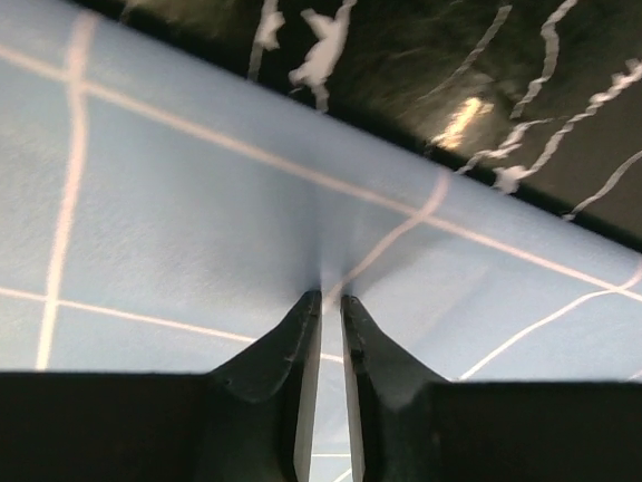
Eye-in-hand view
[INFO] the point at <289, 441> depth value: 70 mm
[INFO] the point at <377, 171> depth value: 113 mm
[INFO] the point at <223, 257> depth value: 133 mm
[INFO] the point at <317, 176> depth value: 114 mm
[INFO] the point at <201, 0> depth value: 88 mm
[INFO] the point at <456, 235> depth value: 128 mm
